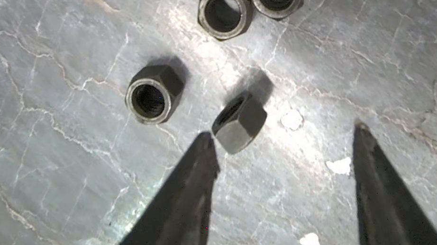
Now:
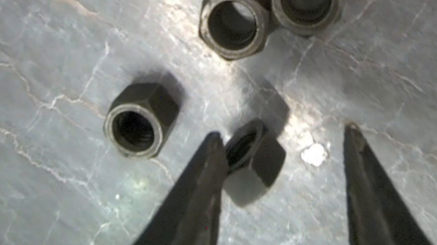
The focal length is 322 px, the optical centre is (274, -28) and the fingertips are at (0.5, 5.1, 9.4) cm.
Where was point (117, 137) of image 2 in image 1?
[135, 106]
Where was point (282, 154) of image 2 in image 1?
[264, 114]
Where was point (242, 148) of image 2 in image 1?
[232, 109]
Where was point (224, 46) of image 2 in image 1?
[217, 29]
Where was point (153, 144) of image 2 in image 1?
[164, 111]
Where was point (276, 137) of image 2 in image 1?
[261, 105]
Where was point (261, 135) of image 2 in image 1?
[247, 99]
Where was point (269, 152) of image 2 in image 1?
[253, 110]
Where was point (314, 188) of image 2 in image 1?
[294, 148]
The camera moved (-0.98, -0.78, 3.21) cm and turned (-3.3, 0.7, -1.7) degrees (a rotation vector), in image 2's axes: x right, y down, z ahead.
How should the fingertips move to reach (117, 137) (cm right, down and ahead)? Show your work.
Match in image 1: (135, 106)
Lens distortion: small
Without the rotation = (135, 106) rotated by (3.3, -0.7, 1.7) degrees = (130, 81)
Shift in y = 81 - 137 = -56 px
Pixels from centre = 81 - (-28) = 109 px
Depth = (focal length * move down - pixels from centre * move ahead) / shift = (322 * (-0.78) - 109 * 3.21) / (-56) = (-251.16 - 349.89) / (-56) = -601.05 / (-56) = 10.7 cm
Right of the camera: about -5.2 cm
Down from the camera: about 5.2 cm
Offset = (right, down, depth) - fingertips = (-5.2, 5.2, 10.7) - (0.5, 5.1, 9.4) = (-5.7, 0.1, 1.3) cm
Between the fingers? no
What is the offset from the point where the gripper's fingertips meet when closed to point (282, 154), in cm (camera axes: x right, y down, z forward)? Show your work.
Match in image 1: (264, 114)
Lens distortion: small
Without the rotation = (264, 114) rotated by (3.3, -0.7, 1.7) degrees = (256, 92)
Shift in y = 92 - 154 = -62 px
Pixels from centre = 92 - (-28) = 120 px
Depth = (focal length * move down - pixels from centre * move ahead) / shift = (322 * (-0.78) - 120 * 3.21) / (-62) = (-251.16 - 385.2) / (-62) = -636.36 / (-62) = 10.3 cm
Right of the camera: about 0.2 cm
Down from the camera: about 5.5 cm
Offset = (right, down, depth) - fingertips = (0.2, 5.5, 10.3) - (0.5, 5.1, 9.4) = (-0.3, 0.4, 0.9) cm
Between the fingers? maybe
